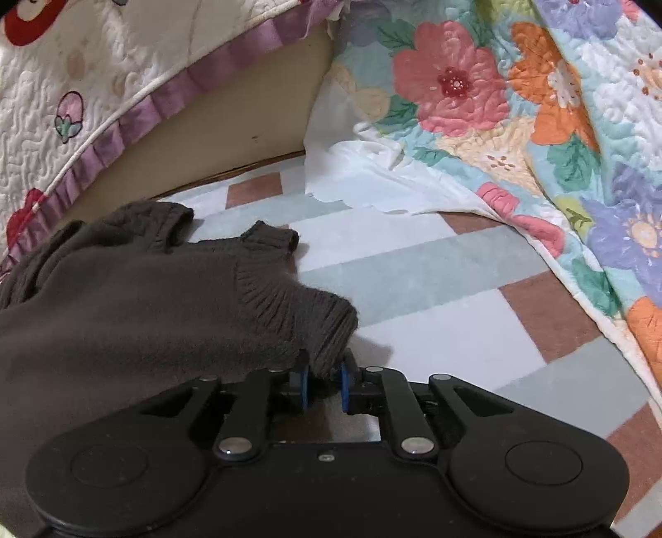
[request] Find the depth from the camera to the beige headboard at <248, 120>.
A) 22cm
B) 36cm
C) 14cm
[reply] B)
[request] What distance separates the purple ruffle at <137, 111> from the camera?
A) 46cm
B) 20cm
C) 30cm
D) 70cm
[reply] C)
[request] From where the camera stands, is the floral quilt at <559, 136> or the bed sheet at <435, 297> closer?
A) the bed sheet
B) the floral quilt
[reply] A)
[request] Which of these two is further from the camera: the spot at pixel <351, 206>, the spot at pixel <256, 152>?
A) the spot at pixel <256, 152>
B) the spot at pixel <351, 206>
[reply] A)
